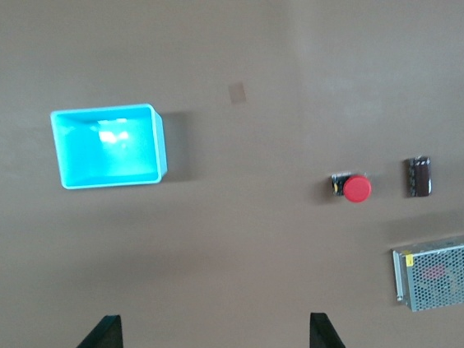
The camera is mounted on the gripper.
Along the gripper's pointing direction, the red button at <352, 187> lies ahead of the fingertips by 28.6 cm.
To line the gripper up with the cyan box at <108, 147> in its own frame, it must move 11.7 cm up.
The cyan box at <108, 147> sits 51.2 cm from the camera.
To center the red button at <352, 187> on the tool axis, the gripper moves 17.0 cm right and 5.6 cm up.
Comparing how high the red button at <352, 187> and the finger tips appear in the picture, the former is higher.
